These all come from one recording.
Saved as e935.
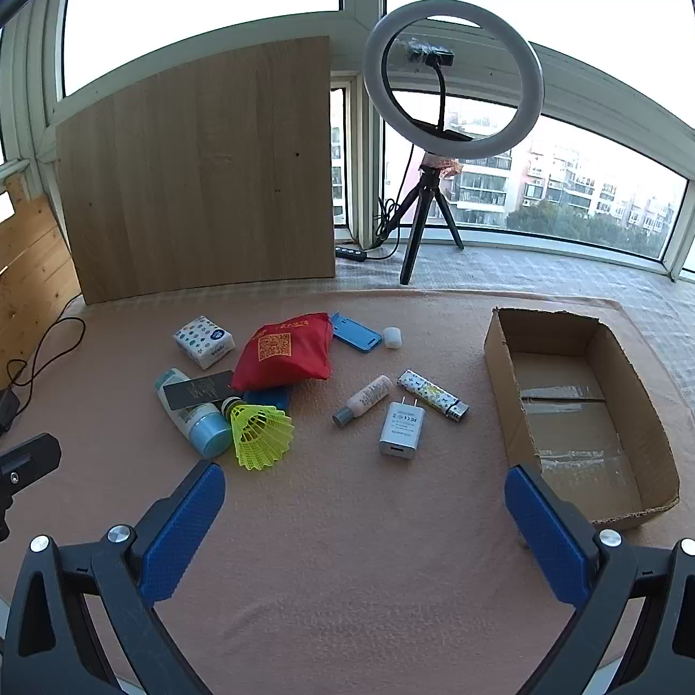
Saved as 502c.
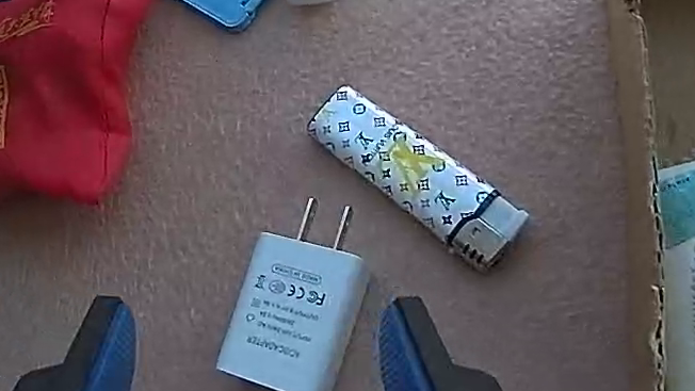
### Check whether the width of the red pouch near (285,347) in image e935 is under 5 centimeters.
nope

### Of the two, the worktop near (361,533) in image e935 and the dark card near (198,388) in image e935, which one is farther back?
It would be the dark card.

